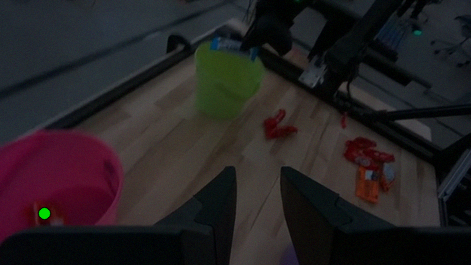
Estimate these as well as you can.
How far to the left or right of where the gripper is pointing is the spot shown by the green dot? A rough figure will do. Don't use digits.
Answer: Twenty-six centimetres to the left.
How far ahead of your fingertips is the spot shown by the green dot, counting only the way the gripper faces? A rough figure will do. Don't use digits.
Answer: Sixteen centimetres.
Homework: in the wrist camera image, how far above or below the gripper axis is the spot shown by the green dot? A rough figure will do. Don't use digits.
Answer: Fifteen centimetres down.
